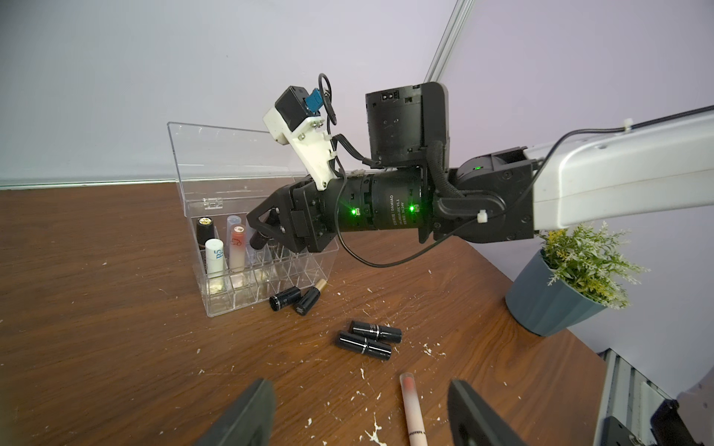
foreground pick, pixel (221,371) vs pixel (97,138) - Pixel (221,371)
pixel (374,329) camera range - 14in
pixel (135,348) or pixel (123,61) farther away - Pixel (123,61)
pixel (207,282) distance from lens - 12in
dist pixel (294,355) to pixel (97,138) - 18in
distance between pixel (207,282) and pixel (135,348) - 4in
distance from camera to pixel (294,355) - 12in
